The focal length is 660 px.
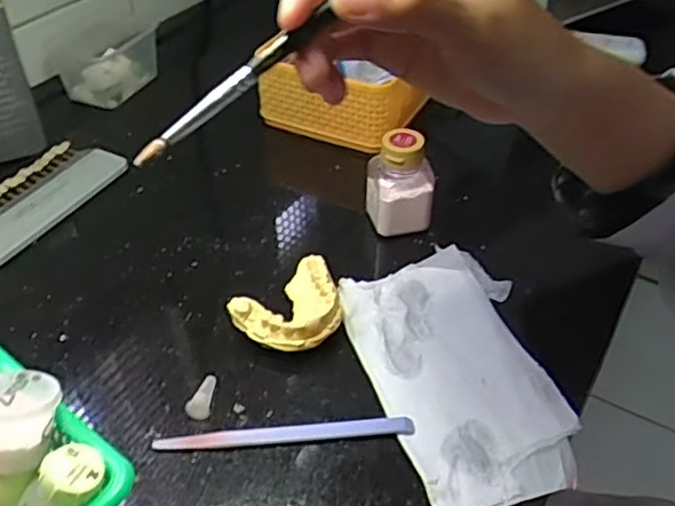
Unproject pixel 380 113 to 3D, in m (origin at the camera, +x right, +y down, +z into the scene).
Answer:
(0.035, -0.114, 0.541)

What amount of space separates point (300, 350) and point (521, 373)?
0.433 ft

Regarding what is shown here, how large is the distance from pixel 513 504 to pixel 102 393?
23.6 centimetres

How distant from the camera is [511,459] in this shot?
34.7 cm

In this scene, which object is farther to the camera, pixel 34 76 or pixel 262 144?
pixel 34 76

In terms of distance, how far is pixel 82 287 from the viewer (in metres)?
0.45

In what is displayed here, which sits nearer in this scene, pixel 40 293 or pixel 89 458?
pixel 89 458

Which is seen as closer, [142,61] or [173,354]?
[173,354]

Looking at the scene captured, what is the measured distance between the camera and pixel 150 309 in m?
0.43

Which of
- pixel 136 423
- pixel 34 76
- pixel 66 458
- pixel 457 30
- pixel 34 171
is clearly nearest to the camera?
pixel 457 30

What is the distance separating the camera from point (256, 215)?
1.668 feet

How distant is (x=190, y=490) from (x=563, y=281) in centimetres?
31.5

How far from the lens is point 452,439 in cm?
35.7

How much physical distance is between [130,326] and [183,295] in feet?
0.13

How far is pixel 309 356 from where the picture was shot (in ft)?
1.31

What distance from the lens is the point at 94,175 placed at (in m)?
0.53

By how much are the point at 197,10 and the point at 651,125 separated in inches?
26.45

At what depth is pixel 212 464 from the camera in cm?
34.9

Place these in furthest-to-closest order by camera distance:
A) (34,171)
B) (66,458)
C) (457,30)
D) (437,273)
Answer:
(34,171) > (437,273) > (66,458) > (457,30)

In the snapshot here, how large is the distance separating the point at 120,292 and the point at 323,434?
0.18m

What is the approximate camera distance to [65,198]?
0.51 meters

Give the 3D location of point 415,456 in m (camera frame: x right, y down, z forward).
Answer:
(0.041, 0.108, 0.350)

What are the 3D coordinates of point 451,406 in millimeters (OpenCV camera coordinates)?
(64, 87, 372)
